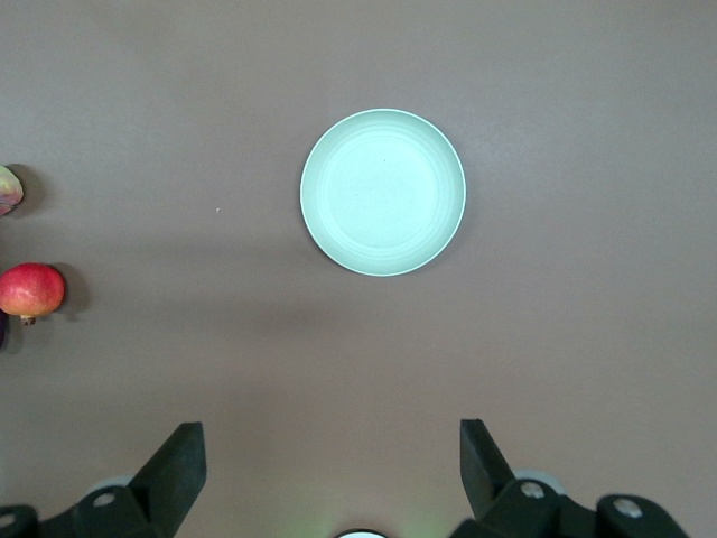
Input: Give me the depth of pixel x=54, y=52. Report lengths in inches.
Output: I'd say 23.4 in.
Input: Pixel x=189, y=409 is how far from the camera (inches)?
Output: That's 26.7 in.
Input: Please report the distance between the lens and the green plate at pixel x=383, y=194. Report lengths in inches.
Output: The depth is 23.9 in.
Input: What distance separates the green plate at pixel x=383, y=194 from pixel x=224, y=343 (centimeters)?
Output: About 32.6 cm, straight-line.
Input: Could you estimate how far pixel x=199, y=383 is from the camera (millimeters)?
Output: Close to 670 mm.
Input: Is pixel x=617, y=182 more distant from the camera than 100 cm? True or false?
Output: false
